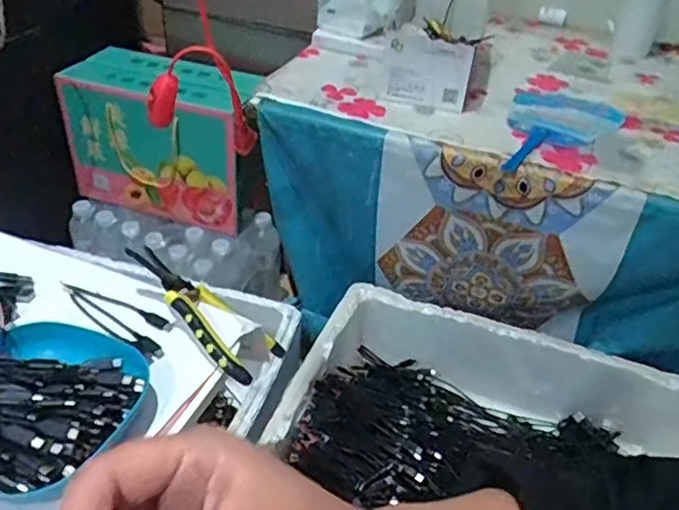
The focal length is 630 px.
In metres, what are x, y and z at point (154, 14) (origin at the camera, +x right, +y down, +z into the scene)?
(-0.325, -0.423, 1.110)

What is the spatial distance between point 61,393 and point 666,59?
105.0 centimetres

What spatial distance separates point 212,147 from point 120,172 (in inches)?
7.83

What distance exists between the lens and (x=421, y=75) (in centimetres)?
82.2

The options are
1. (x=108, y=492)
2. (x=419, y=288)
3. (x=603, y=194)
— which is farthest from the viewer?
(x=419, y=288)

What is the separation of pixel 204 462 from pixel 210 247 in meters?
0.865

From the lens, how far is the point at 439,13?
0.967 metres

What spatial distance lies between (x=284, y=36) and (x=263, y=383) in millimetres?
557

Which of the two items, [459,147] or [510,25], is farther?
[510,25]

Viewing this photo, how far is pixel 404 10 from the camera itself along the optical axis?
3.308 feet

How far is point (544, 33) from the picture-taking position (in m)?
1.074

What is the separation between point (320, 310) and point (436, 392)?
26.2 centimetres

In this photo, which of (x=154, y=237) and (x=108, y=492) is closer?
(x=108, y=492)

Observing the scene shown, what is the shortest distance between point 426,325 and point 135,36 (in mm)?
728

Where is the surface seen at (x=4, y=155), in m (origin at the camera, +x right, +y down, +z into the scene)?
(-0.559, -0.165, 1.053)

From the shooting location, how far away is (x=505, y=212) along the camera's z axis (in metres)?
0.791

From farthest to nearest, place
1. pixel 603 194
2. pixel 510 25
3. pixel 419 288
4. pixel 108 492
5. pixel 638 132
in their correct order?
pixel 510 25, pixel 419 288, pixel 638 132, pixel 603 194, pixel 108 492

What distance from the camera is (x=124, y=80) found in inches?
39.55

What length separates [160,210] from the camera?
111.7cm

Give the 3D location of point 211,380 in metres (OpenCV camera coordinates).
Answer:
(-0.101, 0.099, 0.498)

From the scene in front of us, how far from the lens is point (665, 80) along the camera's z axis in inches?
37.18

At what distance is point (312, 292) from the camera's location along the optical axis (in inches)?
40.12

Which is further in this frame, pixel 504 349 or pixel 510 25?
pixel 510 25
